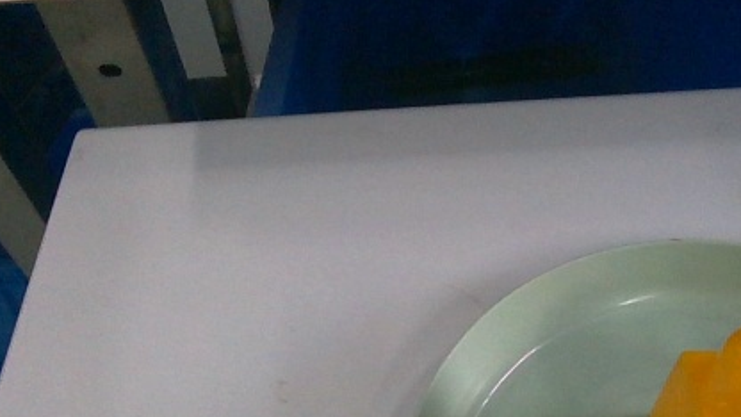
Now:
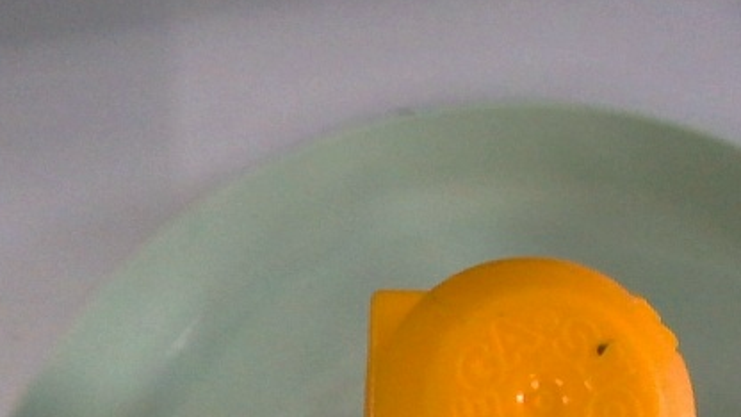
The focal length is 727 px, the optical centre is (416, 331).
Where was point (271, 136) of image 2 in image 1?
[445, 231]
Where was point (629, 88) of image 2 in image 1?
[675, 218]
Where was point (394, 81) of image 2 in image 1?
[524, 204]
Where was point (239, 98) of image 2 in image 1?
[423, 208]
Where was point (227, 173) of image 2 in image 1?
[417, 251]
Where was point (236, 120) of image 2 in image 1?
[421, 220]
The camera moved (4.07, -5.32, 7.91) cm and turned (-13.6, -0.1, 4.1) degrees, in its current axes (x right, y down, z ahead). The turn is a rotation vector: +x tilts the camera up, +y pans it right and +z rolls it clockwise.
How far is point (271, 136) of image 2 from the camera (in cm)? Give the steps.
In image 1: (445, 231)
Lens distortion: small
Without the rotation = (445, 231) rotated by (13.6, 0.1, -4.1) degrees = (434, 44)
Disparity in x = 434 - 271 = 163 px
Pixels from centre = 434 - 416 = 18 px
Depth = (focal length * move right - pixels from centre * move ahead) / disparity = (727 * 4.07 - 18 * 7.91) / 163 = (2958.89 - 142.38) / 163 = 2816.51 / 163 = 17.3 cm
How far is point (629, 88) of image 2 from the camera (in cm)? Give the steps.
In image 1: (675, 218)
Lens distortion: small
Without the rotation = (675, 218) rotated by (13.6, 0.1, -4.1) degrees = (679, 10)
Disparity in y = 10 - 88 = -78 px
Pixels from centre = 10 - 331 = -321 px
Depth = (focal length * move down - pixels from centre * move ahead) / disparity = (727 * (-5.32) - (-321) * 7.91) / (-78) = (-3867.64 - (-2539.11)) / (-78) = -1328.53 / (-78) = 17.0 cm
